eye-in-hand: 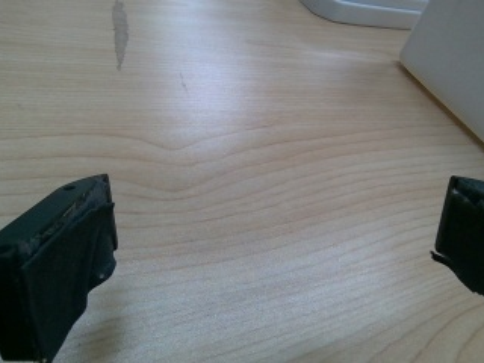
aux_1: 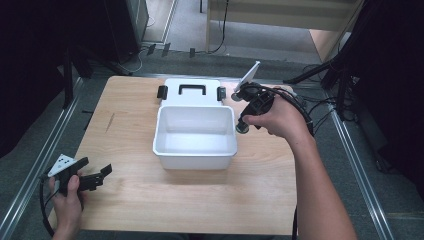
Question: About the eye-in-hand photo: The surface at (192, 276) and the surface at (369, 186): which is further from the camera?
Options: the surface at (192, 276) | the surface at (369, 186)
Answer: the surface at (369, 186)

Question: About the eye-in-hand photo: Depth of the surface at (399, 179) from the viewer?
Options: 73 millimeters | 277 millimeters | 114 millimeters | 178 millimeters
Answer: 178 millimeters

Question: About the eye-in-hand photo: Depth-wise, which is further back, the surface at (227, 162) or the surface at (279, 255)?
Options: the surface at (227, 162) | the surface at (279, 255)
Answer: the surface at (227, 162)

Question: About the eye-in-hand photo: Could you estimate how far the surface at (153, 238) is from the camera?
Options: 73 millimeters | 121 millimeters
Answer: 121 millimeters

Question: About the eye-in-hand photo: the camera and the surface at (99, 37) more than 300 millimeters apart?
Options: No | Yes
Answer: No

